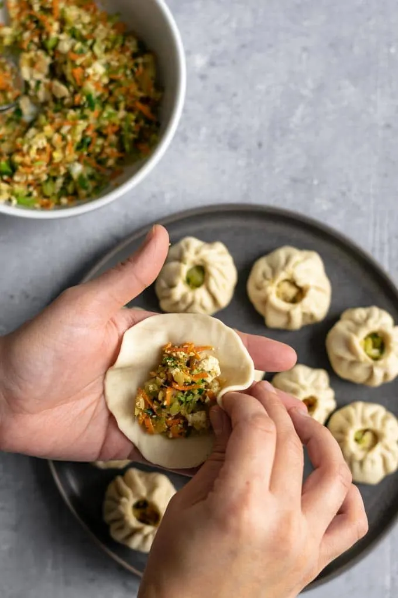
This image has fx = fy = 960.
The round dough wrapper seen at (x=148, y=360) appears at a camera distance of 55.0 cm.
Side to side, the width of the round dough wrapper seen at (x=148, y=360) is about 8.6 cm.
